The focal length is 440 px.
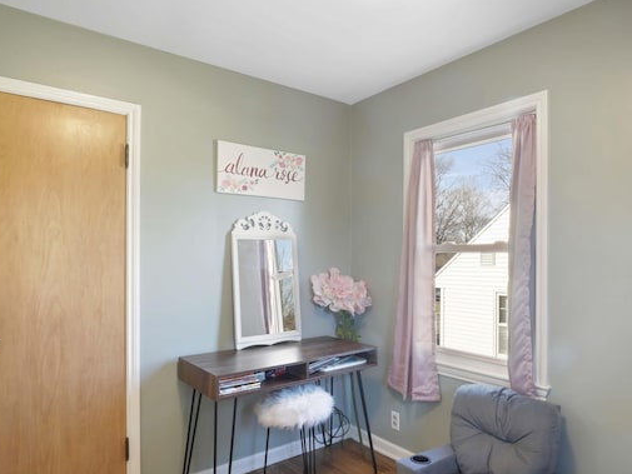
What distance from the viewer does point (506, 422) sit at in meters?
2.00

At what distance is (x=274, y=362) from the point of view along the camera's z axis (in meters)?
2.44

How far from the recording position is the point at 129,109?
2455 millimetres

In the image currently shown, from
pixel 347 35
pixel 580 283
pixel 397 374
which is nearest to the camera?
pixel 580 283

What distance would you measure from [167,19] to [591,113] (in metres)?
2.11

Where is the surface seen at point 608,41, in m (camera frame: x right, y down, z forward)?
(1.33, -0.88, 1.91)

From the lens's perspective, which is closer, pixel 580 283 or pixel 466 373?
pixel 580 283

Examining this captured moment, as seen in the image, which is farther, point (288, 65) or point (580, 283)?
point (288, 65)

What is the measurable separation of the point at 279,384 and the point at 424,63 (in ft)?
6.88

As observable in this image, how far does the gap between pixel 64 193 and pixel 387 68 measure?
1.96m

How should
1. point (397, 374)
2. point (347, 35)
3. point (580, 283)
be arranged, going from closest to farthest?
point (580, 283) < point (347, 35) < point (397, 374)

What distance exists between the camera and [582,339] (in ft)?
6.47

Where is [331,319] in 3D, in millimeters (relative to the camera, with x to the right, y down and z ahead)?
(117, 615, 3234)

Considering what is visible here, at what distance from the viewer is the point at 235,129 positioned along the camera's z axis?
2839 millimetres

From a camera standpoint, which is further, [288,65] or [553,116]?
[288,65]

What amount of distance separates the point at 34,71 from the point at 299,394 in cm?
217

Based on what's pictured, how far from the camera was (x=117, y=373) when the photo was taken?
2.39 meters

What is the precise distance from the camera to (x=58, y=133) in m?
2.26

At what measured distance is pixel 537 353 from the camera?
2132mm

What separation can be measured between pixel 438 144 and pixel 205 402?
2166mm

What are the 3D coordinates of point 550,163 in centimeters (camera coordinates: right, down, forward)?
(117, -37, 211)

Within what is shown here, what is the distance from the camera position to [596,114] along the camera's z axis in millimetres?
1942

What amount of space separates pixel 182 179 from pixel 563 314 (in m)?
2.19
